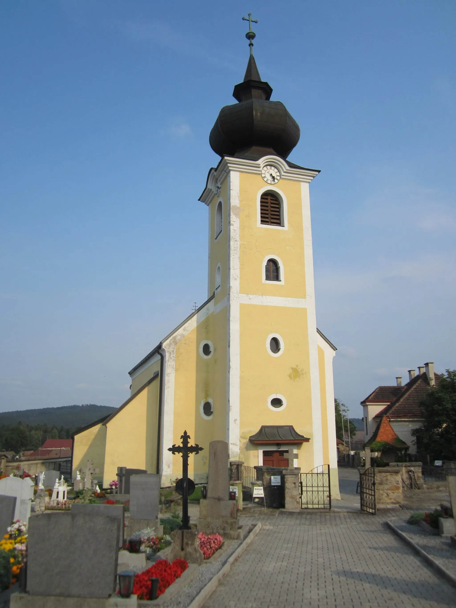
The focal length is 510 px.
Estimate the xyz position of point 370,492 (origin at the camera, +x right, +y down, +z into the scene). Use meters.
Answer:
(4.12, 5.46, 14.86)

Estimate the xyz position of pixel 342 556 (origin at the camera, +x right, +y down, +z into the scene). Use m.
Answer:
(2.08, 4.58, 9.31)

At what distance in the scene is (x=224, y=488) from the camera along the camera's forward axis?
35.6ft

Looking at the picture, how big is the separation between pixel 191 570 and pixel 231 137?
58.4 feet

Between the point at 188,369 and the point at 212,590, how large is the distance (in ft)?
42.6

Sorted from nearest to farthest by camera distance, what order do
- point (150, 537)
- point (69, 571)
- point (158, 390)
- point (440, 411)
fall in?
1. point (69, 571)
2. point (150, 537)
3. point (158, 390)
4. point (440, 411)

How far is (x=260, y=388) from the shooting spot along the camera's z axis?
18.6 metres

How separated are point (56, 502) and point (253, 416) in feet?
22.9

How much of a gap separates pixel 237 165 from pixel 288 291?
5.49 m

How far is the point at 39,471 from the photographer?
71.7 feet

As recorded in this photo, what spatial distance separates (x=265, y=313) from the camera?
63.9ft

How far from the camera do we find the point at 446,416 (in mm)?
26234

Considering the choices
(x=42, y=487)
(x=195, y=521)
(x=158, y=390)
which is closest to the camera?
(x=195, y=521)

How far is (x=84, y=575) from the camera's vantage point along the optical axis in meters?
5.97

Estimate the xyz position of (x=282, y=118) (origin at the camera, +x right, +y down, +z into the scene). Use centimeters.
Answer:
(224, -766, 2123)

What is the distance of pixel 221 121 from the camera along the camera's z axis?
21.5 m

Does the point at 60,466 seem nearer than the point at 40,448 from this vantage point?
Yes

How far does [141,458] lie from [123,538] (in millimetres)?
10225

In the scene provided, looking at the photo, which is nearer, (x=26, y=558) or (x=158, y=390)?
(x=26, y=558)

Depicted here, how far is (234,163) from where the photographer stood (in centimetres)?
2056

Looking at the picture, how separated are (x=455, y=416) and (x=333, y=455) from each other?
1030cm

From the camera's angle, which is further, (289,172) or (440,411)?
(440,411)

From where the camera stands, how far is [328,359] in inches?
818
